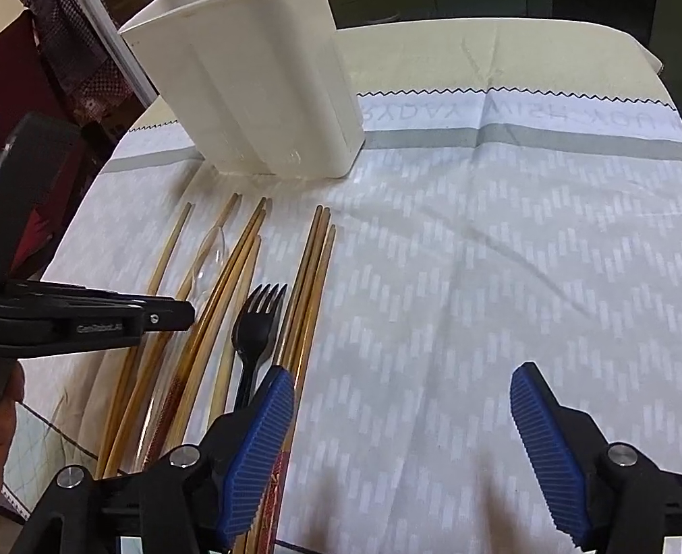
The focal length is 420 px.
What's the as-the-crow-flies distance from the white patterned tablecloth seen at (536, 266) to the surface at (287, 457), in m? 0.173 m.
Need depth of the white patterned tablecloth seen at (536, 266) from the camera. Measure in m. 0.216 m.
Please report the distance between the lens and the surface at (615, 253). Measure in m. 0.204 m.
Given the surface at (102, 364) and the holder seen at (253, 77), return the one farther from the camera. The surface at (102, 364).
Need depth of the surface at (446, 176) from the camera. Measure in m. 0.269 m.
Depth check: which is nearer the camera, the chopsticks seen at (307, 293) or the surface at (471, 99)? The chopsticks seen at (307, 293).
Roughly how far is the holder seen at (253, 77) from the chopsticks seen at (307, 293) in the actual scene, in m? 0.137 m.
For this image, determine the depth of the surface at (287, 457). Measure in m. 0.207 m.
